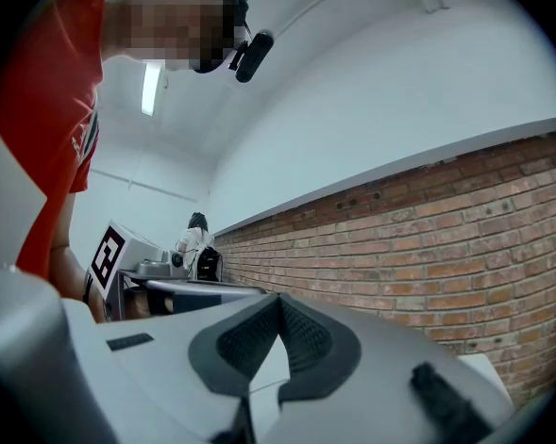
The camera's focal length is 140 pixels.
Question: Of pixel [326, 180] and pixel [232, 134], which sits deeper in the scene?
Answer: pixel [232, 134]

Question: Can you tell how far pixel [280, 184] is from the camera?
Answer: 0.94m

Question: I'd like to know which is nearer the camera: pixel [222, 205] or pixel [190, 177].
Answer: pixel [222, 205]

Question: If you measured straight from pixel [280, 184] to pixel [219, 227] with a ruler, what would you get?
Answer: 1.16m

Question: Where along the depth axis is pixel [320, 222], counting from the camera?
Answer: 0.80m

